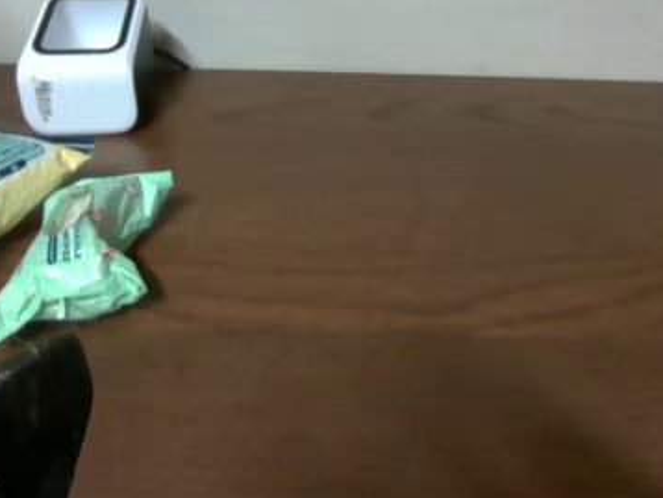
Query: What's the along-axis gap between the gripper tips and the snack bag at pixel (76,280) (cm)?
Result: 17.8 cm.
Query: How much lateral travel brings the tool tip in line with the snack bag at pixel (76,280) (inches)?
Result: Left by 6.2 in.
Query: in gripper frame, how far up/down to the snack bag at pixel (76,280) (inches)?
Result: Down by 4.2 in.
